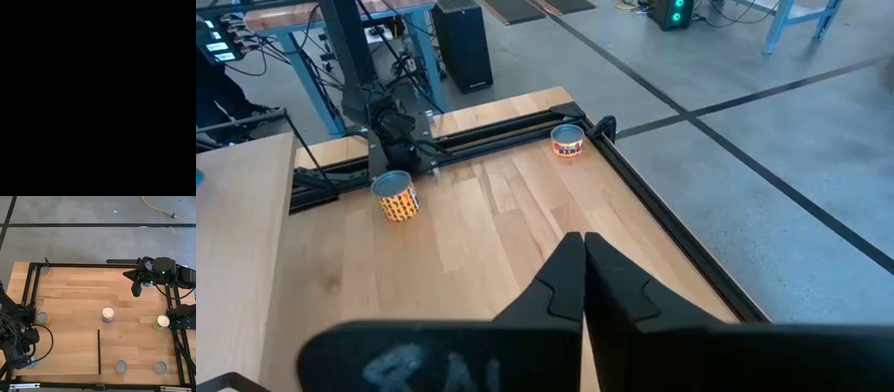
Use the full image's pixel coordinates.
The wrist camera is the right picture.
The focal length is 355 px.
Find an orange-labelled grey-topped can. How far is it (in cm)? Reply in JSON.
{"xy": [395, 196], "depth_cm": 56.1}
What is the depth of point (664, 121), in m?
2.282
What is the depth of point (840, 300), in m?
1.334
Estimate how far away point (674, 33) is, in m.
3.353
